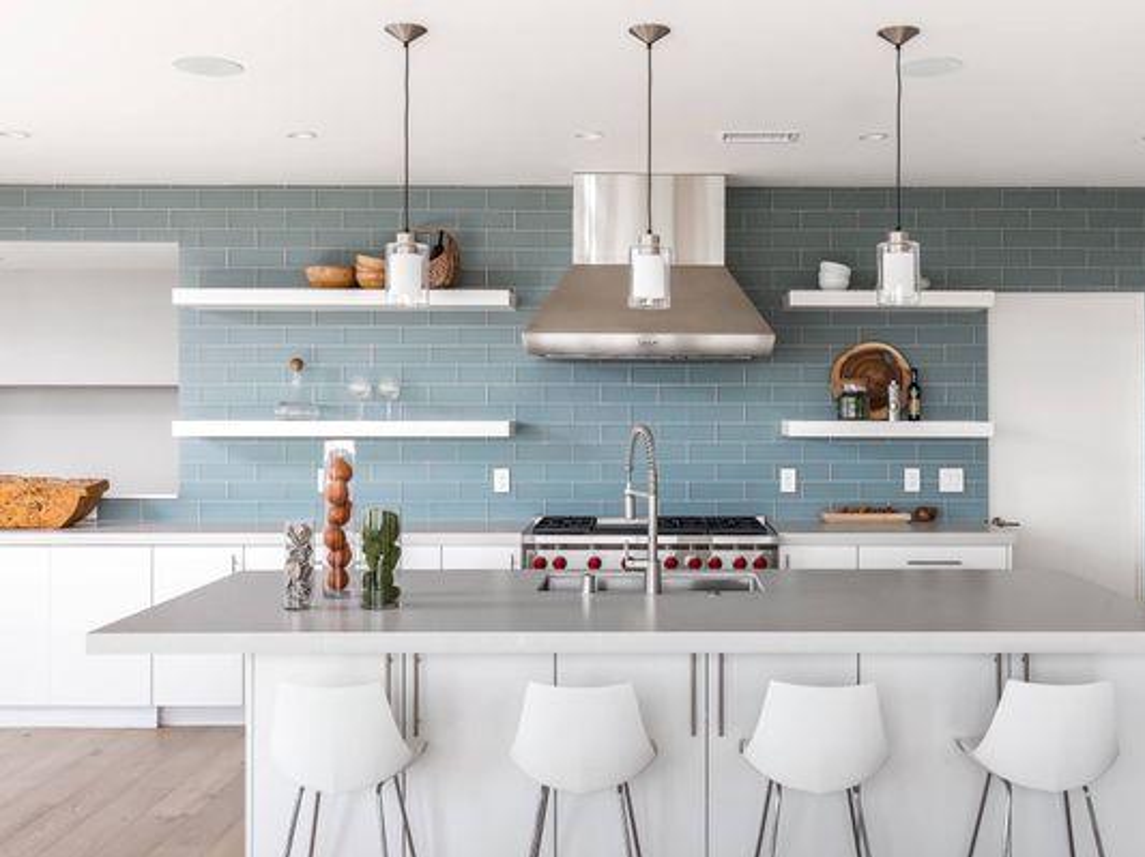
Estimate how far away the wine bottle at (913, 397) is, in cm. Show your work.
Edges: (914, 366), (914, 421)
Real span ~ 25.7 cm
Span in the image = 421 - 366 = 55 px
Focal length ~ 1120 px
Depth = focal length * real span / span in the image = 1120 * 25.7 / 55 = 523.3 cm
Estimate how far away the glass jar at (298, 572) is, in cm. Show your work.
Edges: (300, 523), (298, 610)
Real span ~ 23.3 cm
Span in the image = sqrt((300 - 298)**2 + (610 - 523)**2) = 87 px
Depth = focal length * real span / span in the image = 1120 * 23.3 / 87 = 300.0 cm
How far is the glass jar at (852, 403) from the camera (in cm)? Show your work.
Edges: (852, 381), (852, 420)
Real span ~ 18.5 cm
Span in the image = 420 - 381 = 39 px
Depth = focal length * real span / span in the image = 1120 * 18.5 / 39 = 531.3 cm
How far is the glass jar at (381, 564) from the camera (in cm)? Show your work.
Edges: (381, 508), (381, 608)
Real span ~ 26.9 cm
Span in the image = 608 - 508 = 100 px
Depth = focal length * real span / span in the image = 1120 * 26.9 / 100 = 301.3 cm
